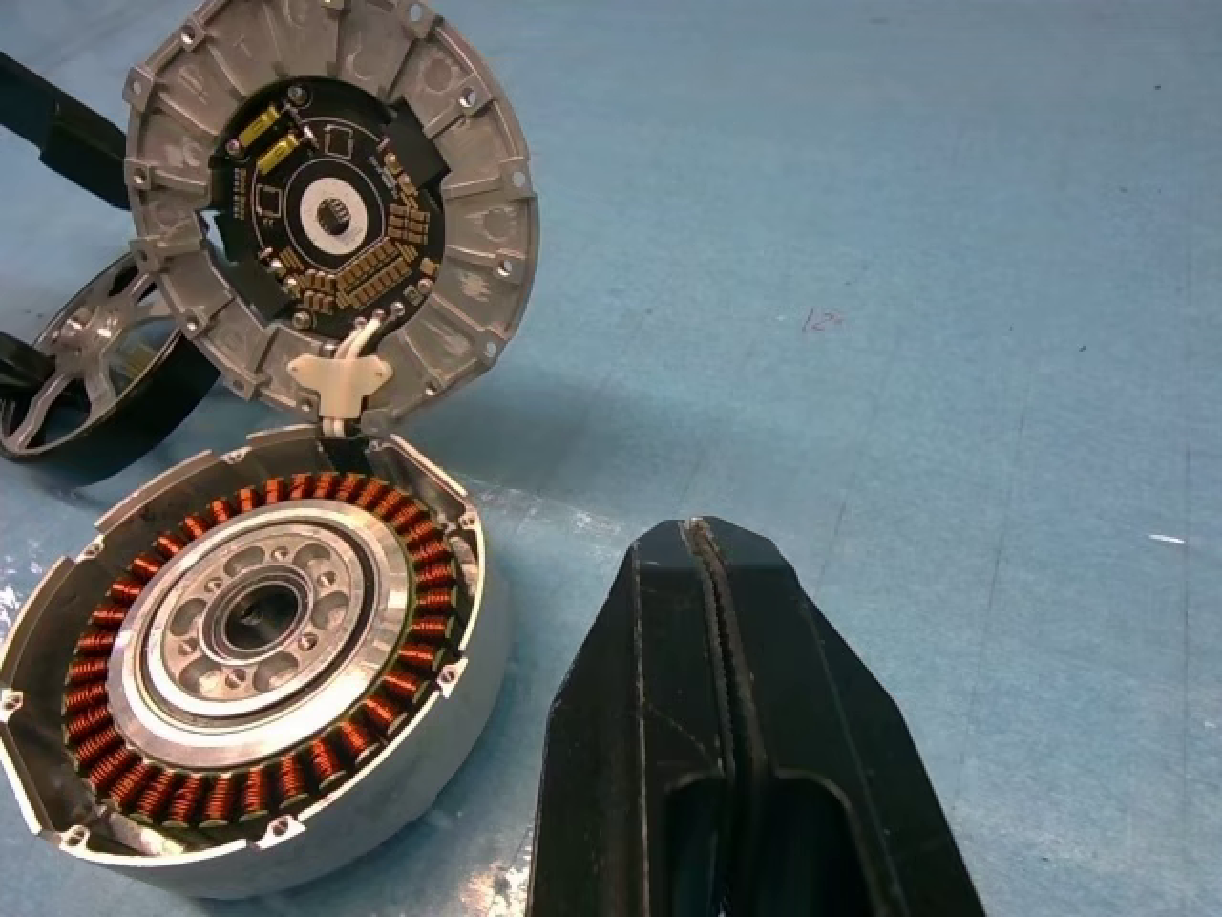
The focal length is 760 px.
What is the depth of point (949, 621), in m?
0.161
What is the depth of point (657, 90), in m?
0.319
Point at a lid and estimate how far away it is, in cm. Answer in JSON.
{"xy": [337, 138], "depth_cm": 15.6}
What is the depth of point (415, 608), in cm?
14.8
